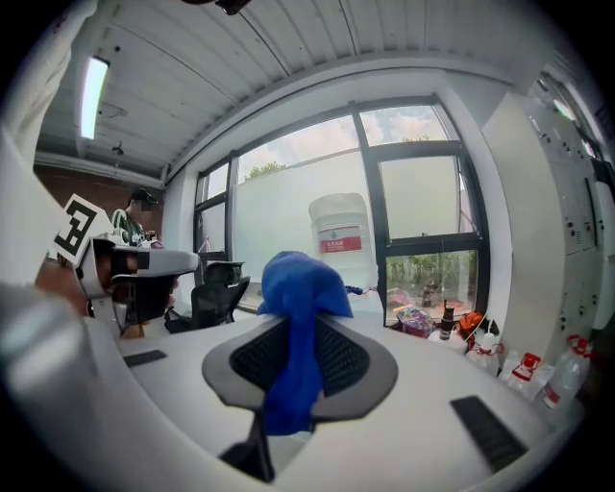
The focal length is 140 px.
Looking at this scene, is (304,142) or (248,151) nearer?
(304,142)

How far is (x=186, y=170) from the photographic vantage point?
1886mm

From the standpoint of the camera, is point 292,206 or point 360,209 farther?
point 292,206

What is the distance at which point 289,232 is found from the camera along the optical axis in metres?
1.456

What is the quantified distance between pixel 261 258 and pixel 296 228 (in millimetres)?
545

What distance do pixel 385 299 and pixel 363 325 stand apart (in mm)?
1182

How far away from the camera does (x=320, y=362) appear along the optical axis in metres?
0.089

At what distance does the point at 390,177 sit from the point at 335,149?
59.9 cm

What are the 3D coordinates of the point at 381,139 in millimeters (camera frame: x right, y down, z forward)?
(712, -981, 1107)

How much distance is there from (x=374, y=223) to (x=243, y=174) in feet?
5.708

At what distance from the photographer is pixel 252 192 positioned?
1.672 m

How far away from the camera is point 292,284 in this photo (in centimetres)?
10.1

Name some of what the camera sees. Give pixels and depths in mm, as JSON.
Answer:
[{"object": "cloth", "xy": [293, 332], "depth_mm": 97}, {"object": "bottle", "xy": [339, 234], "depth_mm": 569}]

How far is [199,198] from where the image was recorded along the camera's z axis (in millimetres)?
2107

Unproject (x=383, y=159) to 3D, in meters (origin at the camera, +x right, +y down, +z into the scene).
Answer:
(0.674, -0.729, 1.075)

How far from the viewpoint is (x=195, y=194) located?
207.8 centimetres

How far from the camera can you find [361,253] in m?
0.562

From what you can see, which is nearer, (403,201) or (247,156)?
(403,201)
